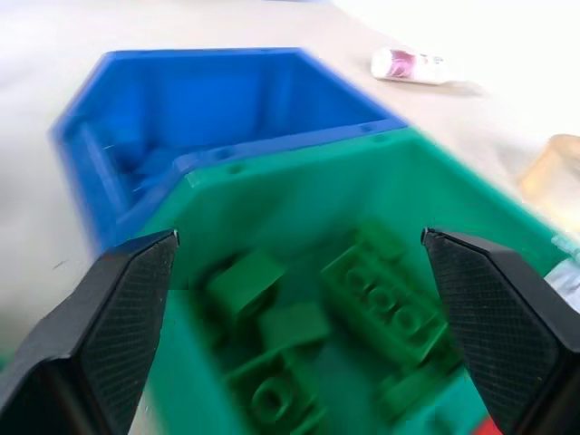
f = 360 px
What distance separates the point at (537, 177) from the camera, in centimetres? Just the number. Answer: 35.3
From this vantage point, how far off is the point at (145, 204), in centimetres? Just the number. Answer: 14.6
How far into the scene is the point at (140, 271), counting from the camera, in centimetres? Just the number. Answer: 7.5
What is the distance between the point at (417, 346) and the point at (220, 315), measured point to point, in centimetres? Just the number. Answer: 9.5
